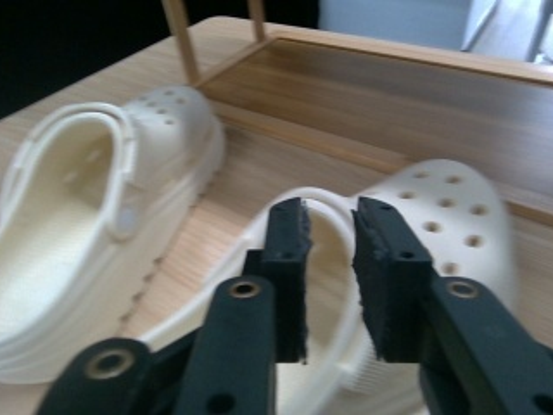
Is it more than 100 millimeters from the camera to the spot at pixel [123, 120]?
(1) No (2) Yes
(2) Yes
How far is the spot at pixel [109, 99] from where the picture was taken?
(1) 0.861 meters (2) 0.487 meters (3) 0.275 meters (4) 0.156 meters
(2) 0.487 meters
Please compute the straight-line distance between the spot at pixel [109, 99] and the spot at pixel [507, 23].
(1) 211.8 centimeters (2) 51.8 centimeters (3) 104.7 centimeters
(1) 211.8 centimeters
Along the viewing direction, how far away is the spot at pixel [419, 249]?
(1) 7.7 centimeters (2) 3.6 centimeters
(1) 7.7 centimeters
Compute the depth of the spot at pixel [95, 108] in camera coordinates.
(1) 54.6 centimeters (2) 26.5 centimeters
(2) 26.5 centimeters
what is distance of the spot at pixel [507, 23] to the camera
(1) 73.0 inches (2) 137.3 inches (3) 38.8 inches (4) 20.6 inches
(1) 73.0 inches
